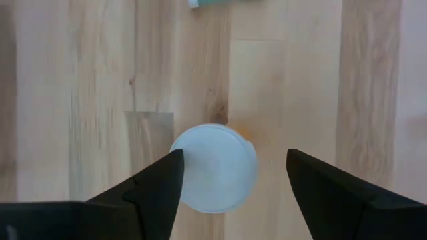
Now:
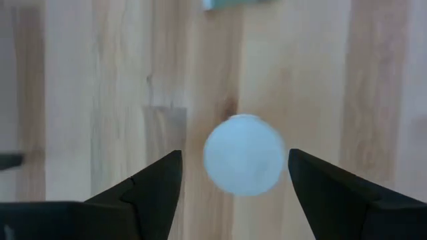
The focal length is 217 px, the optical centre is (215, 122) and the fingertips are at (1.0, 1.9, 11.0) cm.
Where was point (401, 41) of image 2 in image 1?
[395, 40]
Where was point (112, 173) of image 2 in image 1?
[93, 184]
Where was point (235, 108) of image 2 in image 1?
[225, 112]
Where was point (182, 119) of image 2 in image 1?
[169, 125]
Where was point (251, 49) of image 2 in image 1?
[240, 50]
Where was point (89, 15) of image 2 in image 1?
[64, 14]
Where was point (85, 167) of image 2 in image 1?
[63, 178]
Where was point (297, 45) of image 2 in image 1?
[287, 46]
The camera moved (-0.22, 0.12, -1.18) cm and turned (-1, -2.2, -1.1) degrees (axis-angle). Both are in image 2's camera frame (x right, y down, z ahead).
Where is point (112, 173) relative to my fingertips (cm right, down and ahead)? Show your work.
In image 1: (93, 184)
Lens distortion: small
With the camera's turn undone = (93, 184) rotated by (1, 2.2, 1.1) degrees = (103, 176)
Shift in x = 103 − 112 = -9 px, too small to triangulate
Estimated depth ≈ 19.6 cm
Right of the camera = (x − centre x) × depth ÷ focal length = (112 − 215) × 19.6 ÷ 217 = -9.3 cm
Down from the camera = (y − centre y) × depth ÷ focal length = (173 − 122) × 19.6 ÷ 217 = 4.6 cm
From the fingertips = (right, down, depth) − fingertips = (-9.3, 4.6, 19.6) − (1.0, 1.9, 11.0) = (-10.3, 2.7, 8.6) cm
If I closed now, would that point be between the fingertips? no
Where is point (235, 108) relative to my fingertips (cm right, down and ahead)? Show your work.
In image 1: (225, 112)
Lens distortion: small
With the camera's turn undone = (225, 112) rotated by (1, 2.2, 1.1) degrees = (234, 108)
Shift in x = 234 − 235 = -1 px, too small to triangulate
Estimated depth ≈ 18.6 cm
Right of the camera = (x − centre x) × depth ÷ focal length = (235 − 215) × 18.6 ÷ 217 = 1.7 cm
Down from the camera = (y − centre y) × depth ÷ focal length = (108 − 122) × 18.6 ÷ 217 = -1.2 cm
From the fingertips = (right, down, depth) − fingertips = (1.7, -1.2, 18.6) − (1.0, 1.9, 11.0) = (0.7, -3.1, 7.6) cm
If I closed now, would that point be between the fingertips? no
